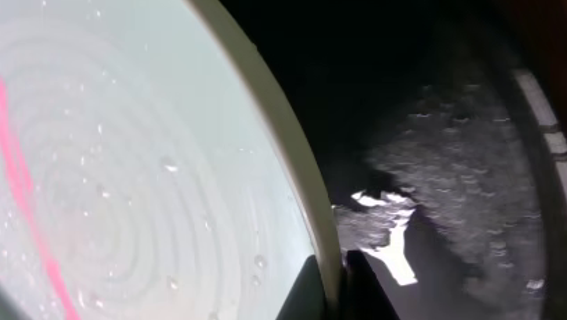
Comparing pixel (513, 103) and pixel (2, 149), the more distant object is pixel (2, 149).
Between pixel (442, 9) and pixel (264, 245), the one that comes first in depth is pixel (264, 245).
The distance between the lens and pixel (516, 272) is 168 mm.
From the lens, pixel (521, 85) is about 138 mm away.
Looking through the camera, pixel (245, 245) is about 119 mm away.
